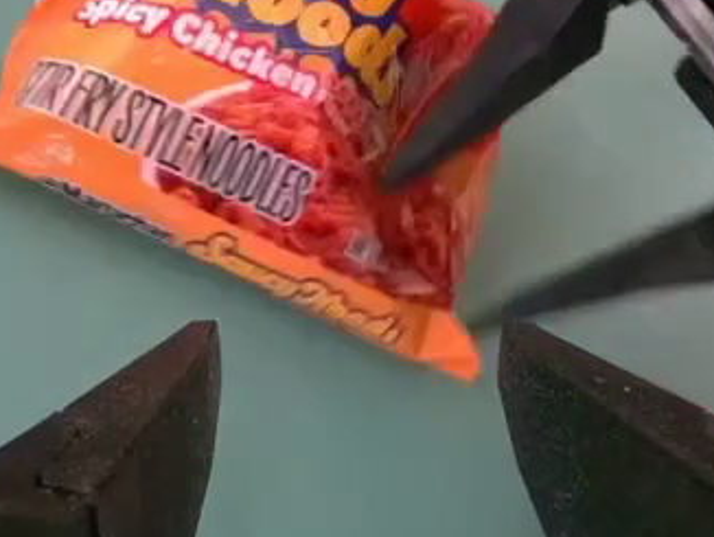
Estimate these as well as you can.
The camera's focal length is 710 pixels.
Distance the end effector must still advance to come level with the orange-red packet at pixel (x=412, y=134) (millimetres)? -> 77 millimetres along the approach axis.
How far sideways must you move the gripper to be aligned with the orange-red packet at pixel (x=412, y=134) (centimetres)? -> Just about 1.8 centimetres to the right.
